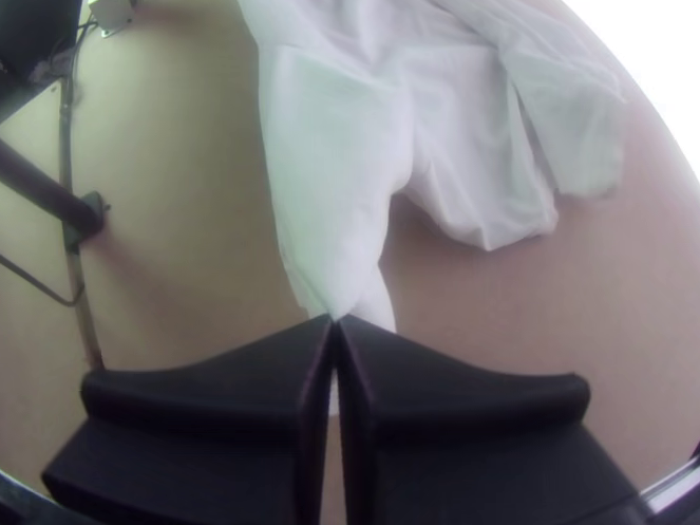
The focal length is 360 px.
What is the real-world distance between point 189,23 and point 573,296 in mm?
540

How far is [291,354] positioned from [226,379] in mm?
18

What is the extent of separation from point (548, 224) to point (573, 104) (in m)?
0.124

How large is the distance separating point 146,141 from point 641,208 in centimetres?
55.2

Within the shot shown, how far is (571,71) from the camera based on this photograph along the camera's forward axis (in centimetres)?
27.9

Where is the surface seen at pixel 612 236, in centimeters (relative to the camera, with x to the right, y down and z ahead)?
(27.6, -2.0, 30.7)

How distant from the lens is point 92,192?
0.962 feet

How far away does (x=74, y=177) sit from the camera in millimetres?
302

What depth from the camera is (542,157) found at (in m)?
0.312

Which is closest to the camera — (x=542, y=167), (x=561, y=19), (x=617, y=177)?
(x=617, y=177)

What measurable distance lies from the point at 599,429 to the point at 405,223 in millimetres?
278

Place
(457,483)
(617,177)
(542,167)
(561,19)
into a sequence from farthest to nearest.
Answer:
1. (561,19)
2. (542,167)
3. (617,177)
4. (457,483)

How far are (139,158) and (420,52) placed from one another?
0.972ft

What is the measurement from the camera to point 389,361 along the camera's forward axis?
63 mm

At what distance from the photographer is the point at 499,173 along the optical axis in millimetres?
303

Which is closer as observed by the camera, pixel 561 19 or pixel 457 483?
pixel 457 483

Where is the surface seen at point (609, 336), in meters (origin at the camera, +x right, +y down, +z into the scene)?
(0.251, 0.078, 0.282)

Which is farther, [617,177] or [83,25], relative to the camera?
[83,25]

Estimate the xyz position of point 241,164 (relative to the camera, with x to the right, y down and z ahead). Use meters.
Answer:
(-0.099, -0.088, 0.311)

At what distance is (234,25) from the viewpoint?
14.06 inches

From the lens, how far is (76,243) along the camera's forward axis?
0.285 m

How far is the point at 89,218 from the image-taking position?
280 mm

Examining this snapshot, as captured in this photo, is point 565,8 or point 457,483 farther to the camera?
point 565,8
